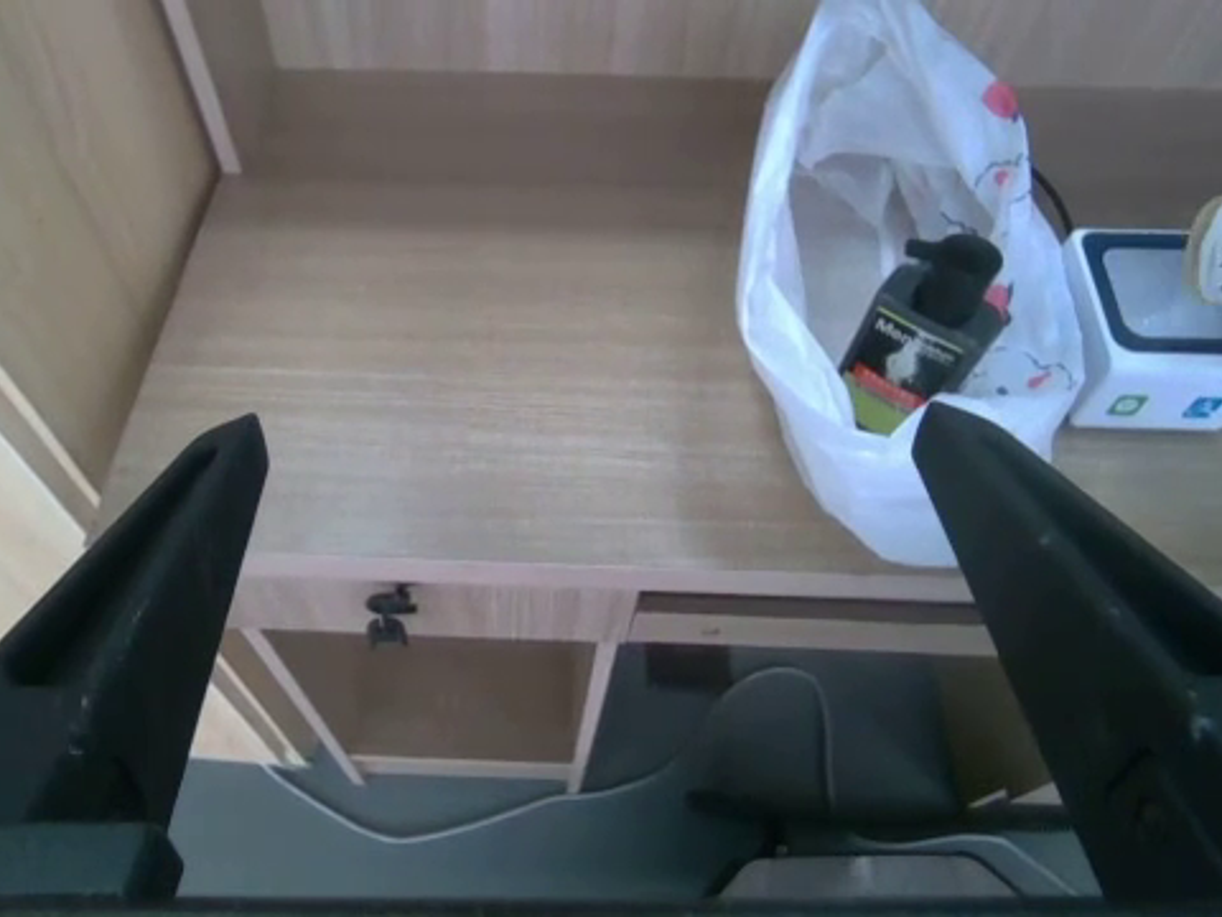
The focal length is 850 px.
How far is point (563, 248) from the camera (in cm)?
59.6
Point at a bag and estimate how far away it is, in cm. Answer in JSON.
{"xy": [831, 406], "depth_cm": 38.3}
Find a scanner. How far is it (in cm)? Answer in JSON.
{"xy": [1154, 370], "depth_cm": 46.9}
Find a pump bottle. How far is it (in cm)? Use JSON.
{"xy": [917, 322], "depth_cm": 43.1}
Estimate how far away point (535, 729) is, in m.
0.98
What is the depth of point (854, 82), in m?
0.56
